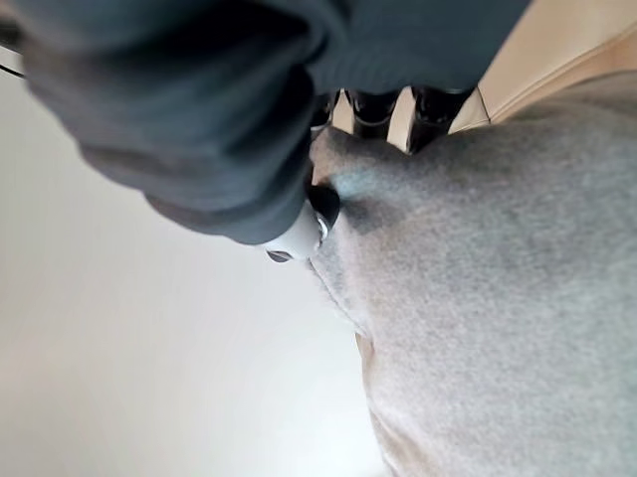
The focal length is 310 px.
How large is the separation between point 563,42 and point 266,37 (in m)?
0.614

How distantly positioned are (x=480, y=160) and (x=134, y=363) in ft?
3.185

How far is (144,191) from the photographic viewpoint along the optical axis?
0.199ft

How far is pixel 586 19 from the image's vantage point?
0.404m

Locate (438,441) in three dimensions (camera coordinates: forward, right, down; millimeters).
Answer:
(129, 56, 78)

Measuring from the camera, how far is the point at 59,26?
3.5 cm

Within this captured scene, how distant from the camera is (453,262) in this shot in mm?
116

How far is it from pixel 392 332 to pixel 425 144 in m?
0.078

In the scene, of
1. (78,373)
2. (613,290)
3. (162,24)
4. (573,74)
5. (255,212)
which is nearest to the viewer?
(162,24)

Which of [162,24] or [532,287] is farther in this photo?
[532,287]

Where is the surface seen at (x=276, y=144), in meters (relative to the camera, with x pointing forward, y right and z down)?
(0.061, -0.005, -0.021)

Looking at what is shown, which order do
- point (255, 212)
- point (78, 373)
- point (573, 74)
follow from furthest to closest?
1. point (78, 373)
2. point (573, 74)
3. point (255, 212)

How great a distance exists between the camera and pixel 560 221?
0.105 meters

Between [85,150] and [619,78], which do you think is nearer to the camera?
[85,150]

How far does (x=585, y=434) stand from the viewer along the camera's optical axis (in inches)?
4.13

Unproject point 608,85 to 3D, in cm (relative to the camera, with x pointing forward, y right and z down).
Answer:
(11.5, 11.5, -6.3)

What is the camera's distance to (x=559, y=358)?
0.351 feet

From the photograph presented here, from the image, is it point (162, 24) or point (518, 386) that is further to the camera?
point (518, 386)

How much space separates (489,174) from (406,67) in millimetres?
59

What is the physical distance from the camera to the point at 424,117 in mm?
120

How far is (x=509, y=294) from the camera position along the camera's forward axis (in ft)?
0.366

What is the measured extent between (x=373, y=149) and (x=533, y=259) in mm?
70

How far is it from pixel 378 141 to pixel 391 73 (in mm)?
50
